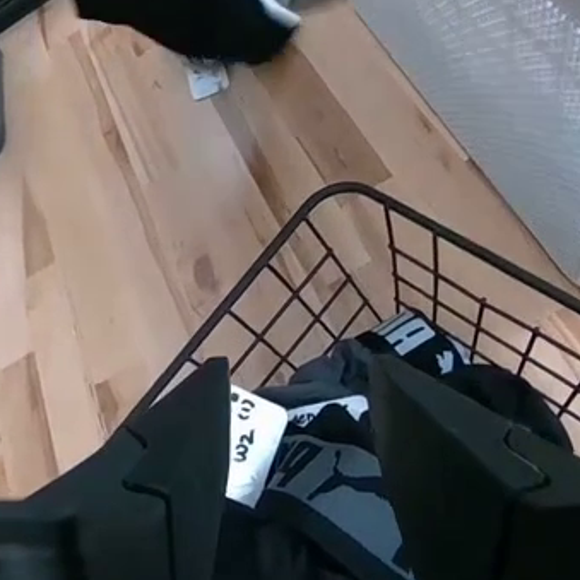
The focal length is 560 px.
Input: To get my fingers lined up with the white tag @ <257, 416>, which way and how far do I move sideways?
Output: Left by 0.4 inches.
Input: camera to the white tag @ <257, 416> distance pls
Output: 9.9 inches.
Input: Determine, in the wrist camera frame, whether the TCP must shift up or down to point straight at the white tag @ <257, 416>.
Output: Down.
